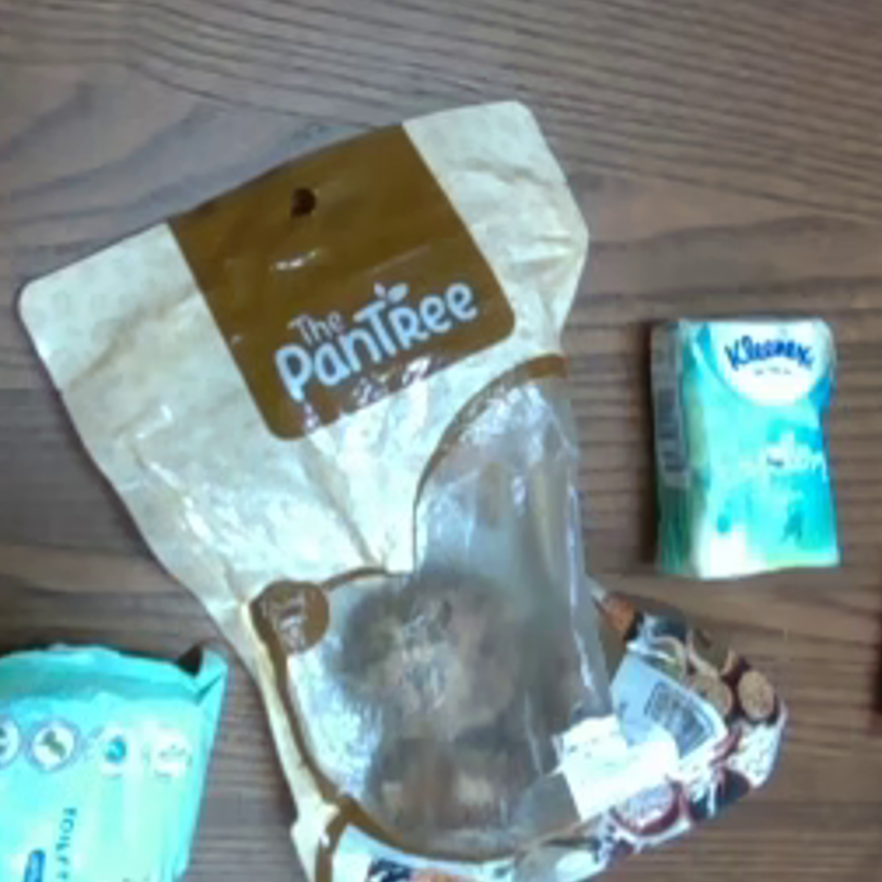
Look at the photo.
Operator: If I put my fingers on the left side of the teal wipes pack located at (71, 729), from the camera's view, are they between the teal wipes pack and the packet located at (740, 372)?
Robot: no
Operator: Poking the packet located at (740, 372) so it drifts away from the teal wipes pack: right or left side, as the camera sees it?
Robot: left
